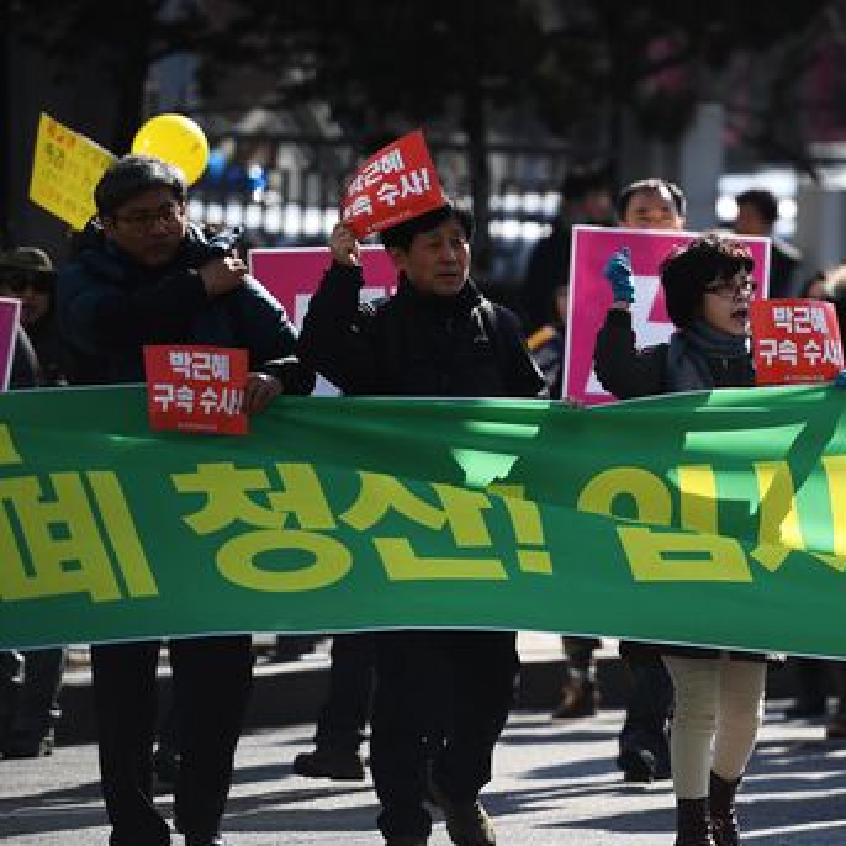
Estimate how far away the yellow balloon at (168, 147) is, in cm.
2076.6
